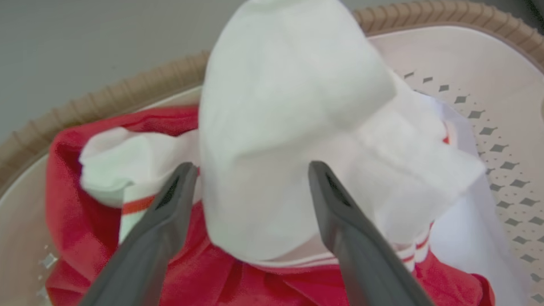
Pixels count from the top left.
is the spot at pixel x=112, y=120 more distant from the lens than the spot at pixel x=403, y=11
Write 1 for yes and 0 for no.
0
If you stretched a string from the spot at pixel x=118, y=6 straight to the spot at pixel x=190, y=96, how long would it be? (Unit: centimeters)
Approximately 22.1 centimetres
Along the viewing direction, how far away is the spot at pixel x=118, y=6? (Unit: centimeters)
Approximately 26.5 centimetres
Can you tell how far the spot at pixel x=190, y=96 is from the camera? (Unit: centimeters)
Approximately 12.5 centimetres
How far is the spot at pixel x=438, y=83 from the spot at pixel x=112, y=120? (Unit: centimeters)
Approximately 19.8 centimetres
